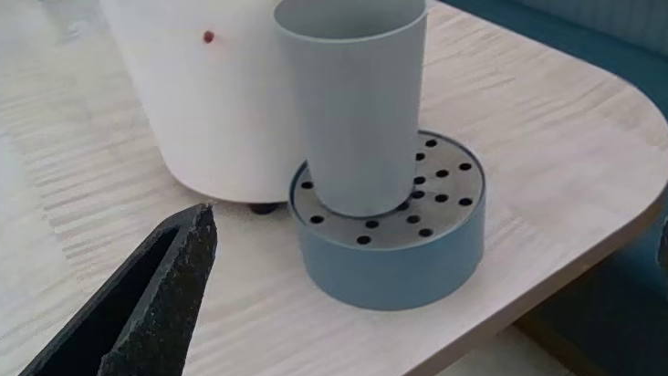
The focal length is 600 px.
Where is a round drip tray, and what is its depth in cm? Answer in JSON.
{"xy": [389, 260], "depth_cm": 32.8}
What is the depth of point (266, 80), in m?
0.35
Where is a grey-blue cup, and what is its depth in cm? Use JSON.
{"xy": [352, 23], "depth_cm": 32.4}
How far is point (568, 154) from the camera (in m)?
0.46
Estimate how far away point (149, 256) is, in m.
0.11
